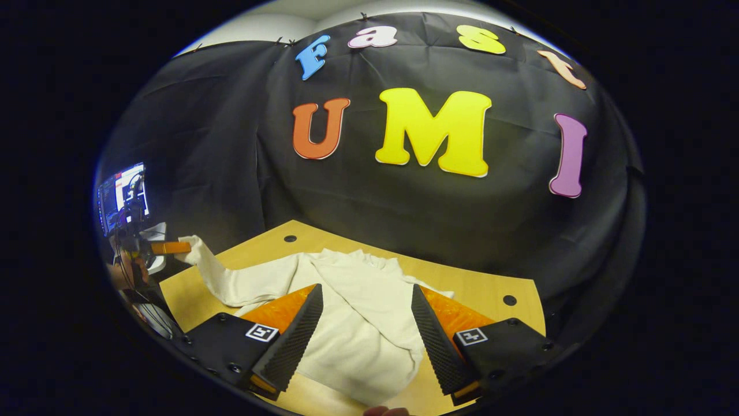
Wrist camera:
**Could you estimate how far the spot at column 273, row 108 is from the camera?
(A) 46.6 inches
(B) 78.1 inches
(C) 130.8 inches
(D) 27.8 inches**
D

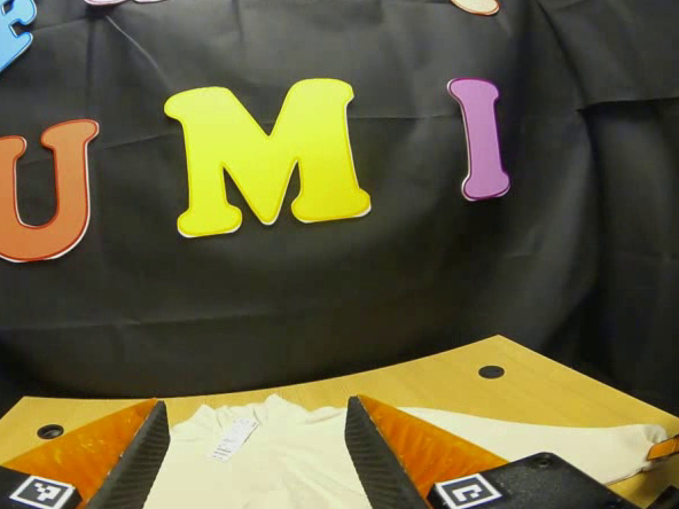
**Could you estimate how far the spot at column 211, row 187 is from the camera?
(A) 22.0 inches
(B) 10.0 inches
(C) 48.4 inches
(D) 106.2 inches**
A

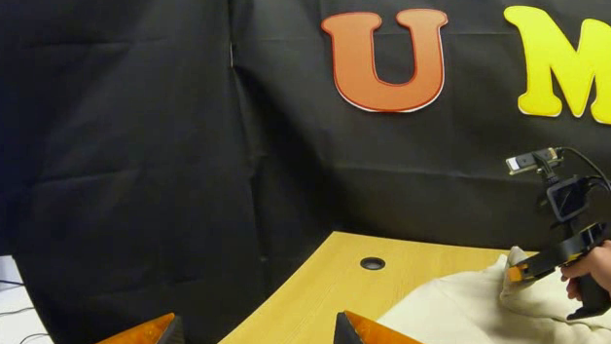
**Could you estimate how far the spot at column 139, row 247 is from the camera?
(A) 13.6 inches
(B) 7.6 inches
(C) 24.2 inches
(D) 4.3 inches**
C

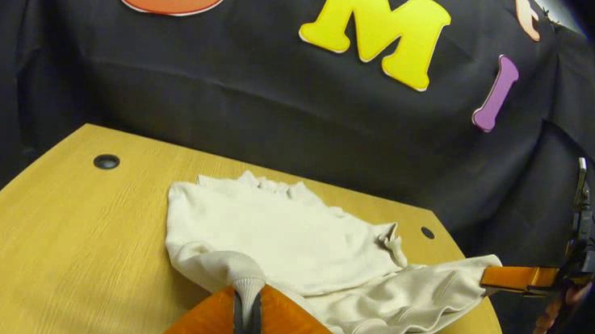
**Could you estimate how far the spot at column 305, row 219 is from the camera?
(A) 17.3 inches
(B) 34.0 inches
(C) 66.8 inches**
A

